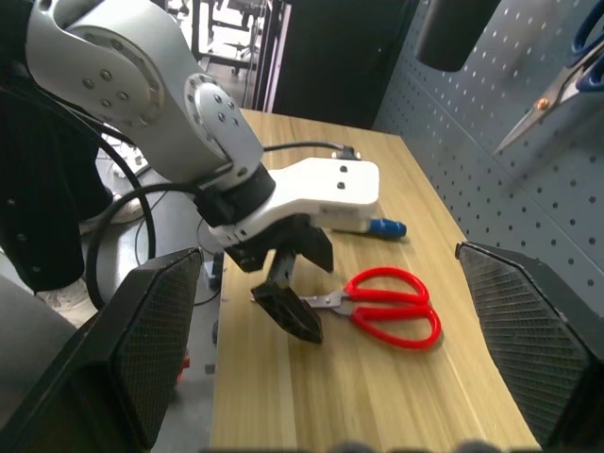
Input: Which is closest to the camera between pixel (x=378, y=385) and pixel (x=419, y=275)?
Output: pixel (x=378, y=385)
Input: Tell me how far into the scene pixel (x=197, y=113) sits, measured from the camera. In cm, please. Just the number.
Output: 20.3
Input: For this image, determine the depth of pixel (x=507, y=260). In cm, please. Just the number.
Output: 8.2
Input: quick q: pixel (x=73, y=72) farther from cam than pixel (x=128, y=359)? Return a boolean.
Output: true
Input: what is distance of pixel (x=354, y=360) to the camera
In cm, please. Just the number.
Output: 28.2
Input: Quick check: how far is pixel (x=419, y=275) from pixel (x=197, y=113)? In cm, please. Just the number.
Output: 26.7
